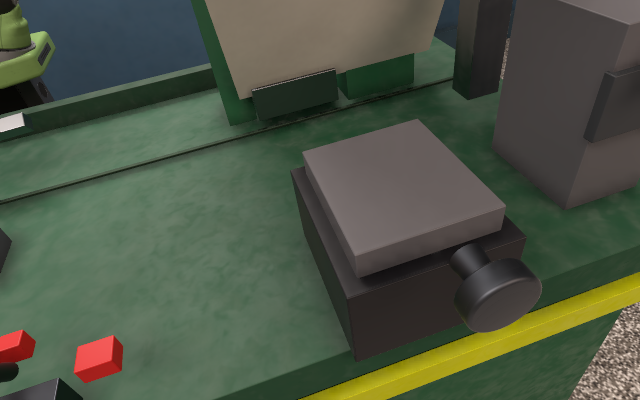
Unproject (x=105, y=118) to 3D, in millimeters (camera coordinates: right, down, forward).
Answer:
(-591, -225, 1151)

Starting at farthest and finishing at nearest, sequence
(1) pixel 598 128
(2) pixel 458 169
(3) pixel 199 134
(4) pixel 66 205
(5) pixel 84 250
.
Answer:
(3) pixel 199 134
(4) pixel 66 205
(5) pixel 84 250
(1) pixel 598 128
(2) pixel 458 169

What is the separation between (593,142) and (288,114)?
2.164ft

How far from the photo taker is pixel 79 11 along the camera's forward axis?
2372mm

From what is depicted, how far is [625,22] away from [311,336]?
0.548 m

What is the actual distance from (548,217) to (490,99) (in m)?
0.391

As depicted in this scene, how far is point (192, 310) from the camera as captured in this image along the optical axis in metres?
0.631

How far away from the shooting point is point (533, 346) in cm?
81.2

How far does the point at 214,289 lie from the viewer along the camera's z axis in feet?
2.150

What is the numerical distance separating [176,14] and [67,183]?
197.5 cm

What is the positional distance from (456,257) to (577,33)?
0.395 m

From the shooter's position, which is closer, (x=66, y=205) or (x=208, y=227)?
(x=208, y=227)

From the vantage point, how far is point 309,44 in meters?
0.868

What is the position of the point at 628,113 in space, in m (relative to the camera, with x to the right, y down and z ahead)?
(0.418, -0.117, 0.566)

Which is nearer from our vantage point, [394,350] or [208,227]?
[394,350]

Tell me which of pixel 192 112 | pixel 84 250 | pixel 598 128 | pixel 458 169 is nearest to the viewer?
pixel 458 169

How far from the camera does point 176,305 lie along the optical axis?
642mm

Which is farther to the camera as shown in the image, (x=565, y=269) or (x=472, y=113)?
(x=472, y=113)

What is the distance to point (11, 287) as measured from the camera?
0.716 meters

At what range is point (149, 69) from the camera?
2674 mm

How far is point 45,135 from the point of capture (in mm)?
1122

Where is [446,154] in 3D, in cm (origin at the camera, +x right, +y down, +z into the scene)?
(16.4, -5.9, 54.2)

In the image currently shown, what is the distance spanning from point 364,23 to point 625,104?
1.646 feet
